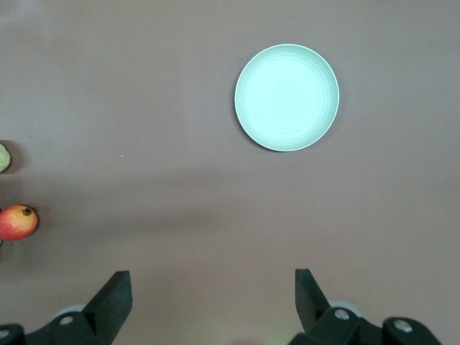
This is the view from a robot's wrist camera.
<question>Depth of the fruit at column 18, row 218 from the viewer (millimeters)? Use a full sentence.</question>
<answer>Relative to the camera, the fruit at column 18, row 218 sits at a depth of 597 mm.</answer>
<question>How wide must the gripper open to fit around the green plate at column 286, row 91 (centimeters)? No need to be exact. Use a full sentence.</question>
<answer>The width of the green plate at column 286, row 91 is 23 cm.</answer>
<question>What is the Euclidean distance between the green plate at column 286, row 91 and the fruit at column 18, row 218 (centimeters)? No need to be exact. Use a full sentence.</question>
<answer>In the real scene, the green plate at column 286, row 91 and the fruit at column 18, row 218 are separated by 65 cm, point to point.</answer>
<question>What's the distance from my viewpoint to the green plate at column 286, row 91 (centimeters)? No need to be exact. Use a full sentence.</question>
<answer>The green plate at column 286, row 91 is at a depth of 61 cm.</answer>
